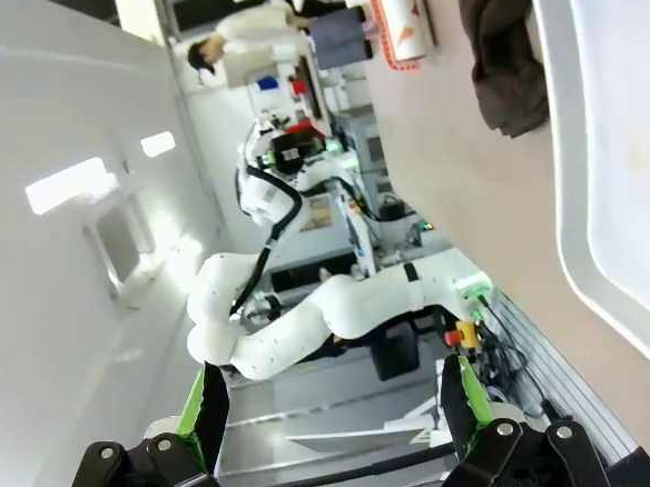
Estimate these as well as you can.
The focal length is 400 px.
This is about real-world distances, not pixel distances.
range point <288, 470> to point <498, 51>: 3.6 m
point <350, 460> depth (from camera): 3.1 m
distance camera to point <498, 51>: 0.3 m
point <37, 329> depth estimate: 1.8 m
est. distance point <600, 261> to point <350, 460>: 3.4 m
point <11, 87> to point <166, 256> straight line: 2.2 m
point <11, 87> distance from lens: 1.9 m
